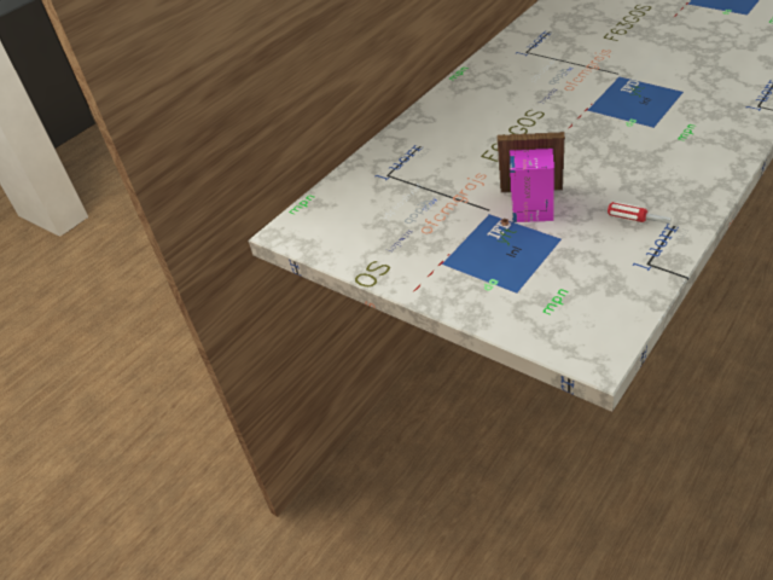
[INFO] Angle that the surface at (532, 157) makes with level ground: 0°
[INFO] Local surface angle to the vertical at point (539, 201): 0°
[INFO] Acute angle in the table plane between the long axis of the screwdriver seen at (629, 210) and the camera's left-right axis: 28°
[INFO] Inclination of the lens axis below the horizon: 43°
